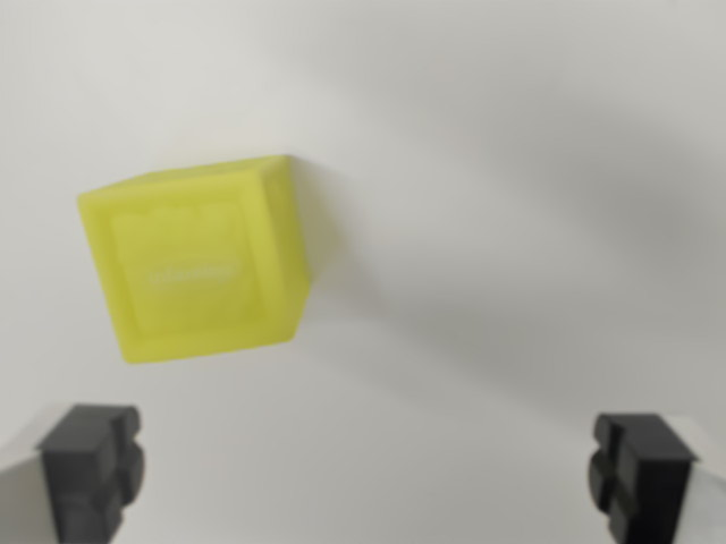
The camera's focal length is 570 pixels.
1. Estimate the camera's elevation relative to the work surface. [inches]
8.7in
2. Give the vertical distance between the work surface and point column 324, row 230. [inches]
0.0in
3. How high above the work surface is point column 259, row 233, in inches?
2.0in
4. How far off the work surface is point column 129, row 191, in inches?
1.9in
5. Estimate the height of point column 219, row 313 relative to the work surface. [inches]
2.0in
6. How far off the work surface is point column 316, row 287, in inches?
0.0in
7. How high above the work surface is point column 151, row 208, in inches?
2.0in
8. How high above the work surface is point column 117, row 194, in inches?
2.0in
